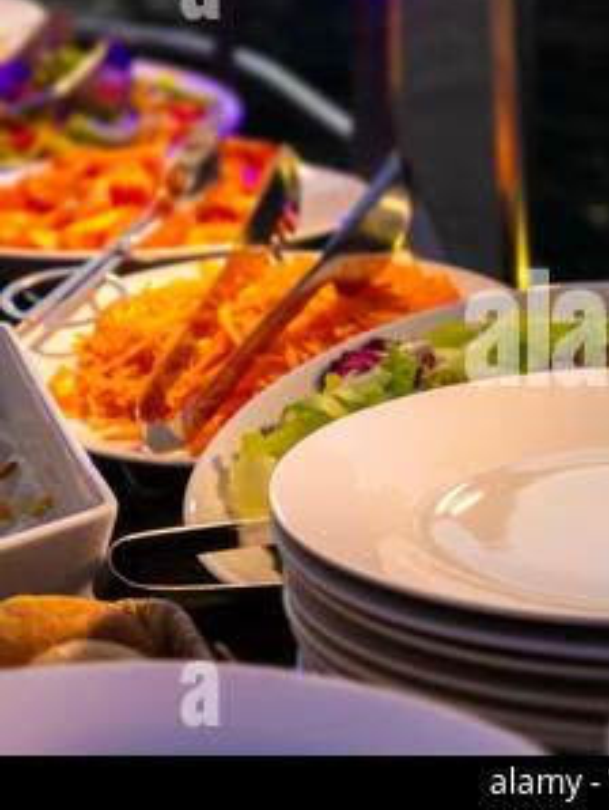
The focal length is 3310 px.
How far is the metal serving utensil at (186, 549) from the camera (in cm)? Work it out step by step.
Edge pixels: (106, 566), (275, 548)
Real size: about 6.4 cm
Size in pixels = sqrt((275 - 106)^2 + (566 - 548)^2) = 170 px
Distance = focal length * real size / size in pixels = 3310 * 6.4 / 170 = 124.6 cm
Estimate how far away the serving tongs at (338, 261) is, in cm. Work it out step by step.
Edge pixels: (406, 163), (148, 448)
Real size: about 17.4 cm
Size in pixels = sqrt((406 - 148)^2 + (448 - 163)^2) = 384 px
Distance = focal length * real size / size in pixels = 3310 * 17.4 / 384 = 150.0 cm
